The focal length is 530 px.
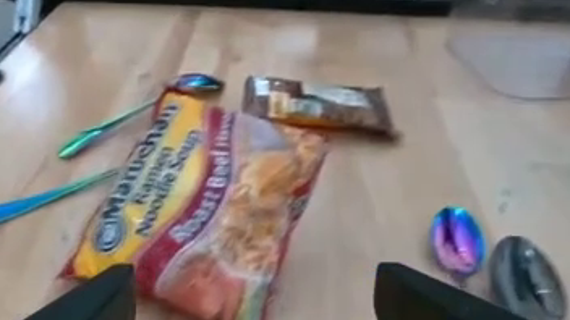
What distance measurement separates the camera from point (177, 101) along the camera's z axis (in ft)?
1.016

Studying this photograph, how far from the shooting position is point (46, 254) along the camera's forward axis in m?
0.292

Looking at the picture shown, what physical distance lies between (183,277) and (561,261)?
0.225 meters

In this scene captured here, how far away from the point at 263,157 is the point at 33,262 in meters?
0.147

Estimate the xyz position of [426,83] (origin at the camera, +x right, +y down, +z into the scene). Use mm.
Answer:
(128, -70, 517)

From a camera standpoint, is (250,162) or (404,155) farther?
(404,155)

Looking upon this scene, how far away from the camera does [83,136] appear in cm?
38.6

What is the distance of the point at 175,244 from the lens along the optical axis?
25.9cm

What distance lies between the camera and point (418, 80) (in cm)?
52.3

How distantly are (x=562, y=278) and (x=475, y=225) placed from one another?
0.054 m

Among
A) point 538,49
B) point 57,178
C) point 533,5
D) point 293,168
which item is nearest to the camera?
point 293,168

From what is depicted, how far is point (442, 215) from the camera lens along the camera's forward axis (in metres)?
0.330

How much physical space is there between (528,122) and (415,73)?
11.4 centimetres

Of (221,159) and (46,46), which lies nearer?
(221,159)

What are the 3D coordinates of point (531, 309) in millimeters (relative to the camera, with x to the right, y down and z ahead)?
(125, 78, 286)

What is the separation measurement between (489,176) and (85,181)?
11.32 inches

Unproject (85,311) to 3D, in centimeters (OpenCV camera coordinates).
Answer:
(-3.0, 2.3, 7.5)

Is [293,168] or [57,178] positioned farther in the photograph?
[57,178]

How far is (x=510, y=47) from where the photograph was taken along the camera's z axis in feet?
1.922

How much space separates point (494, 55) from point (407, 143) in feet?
0.665

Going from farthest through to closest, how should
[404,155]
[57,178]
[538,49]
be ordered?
[538,49]
[404,155]
[57,178]

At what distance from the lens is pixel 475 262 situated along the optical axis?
31.3cm

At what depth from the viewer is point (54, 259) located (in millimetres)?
289
